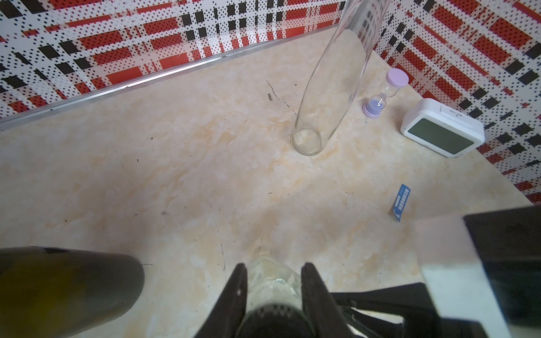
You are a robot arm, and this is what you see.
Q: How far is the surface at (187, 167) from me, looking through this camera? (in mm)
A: 357 mm from the camera.
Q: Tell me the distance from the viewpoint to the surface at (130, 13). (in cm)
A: I'd estimate 36.9 cm.
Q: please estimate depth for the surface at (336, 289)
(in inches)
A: I'd estimate 11.9 in.
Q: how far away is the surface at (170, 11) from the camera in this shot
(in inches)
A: Looks like 15.8 in.
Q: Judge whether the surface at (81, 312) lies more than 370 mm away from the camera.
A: no
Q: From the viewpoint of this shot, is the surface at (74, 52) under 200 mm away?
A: no
